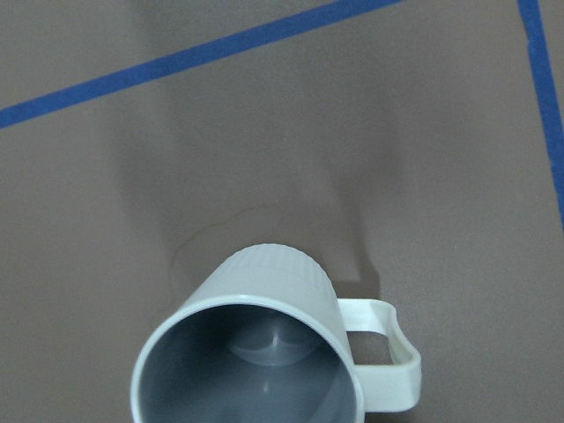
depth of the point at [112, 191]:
23.8 centimetres
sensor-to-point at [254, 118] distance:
22.7 centimetres
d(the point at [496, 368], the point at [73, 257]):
26.0 centimetres
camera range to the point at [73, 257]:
24.5 centimetres
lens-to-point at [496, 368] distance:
23.8 centimetres
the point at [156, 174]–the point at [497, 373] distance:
23.0 centimetres
